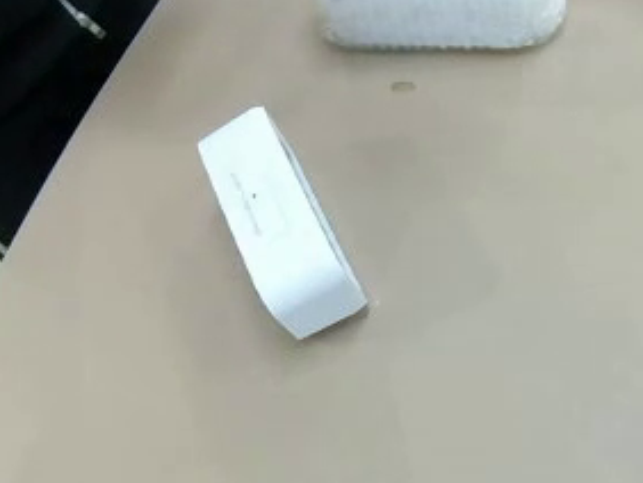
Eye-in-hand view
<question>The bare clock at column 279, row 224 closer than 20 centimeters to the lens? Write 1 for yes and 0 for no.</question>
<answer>0</answer>
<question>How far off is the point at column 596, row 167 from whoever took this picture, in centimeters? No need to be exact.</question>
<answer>It's roughly 51 centimeters from the lens.</answer>
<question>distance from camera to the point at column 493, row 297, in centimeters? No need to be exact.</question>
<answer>It's about 49 centimeters away.</answer>
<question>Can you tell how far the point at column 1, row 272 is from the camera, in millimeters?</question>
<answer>About 600 millimeters.</answer>
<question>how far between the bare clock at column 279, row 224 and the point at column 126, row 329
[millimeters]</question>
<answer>I get 152 millimeters.</answer>
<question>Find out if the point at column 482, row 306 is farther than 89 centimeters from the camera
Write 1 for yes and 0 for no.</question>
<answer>0</answer>
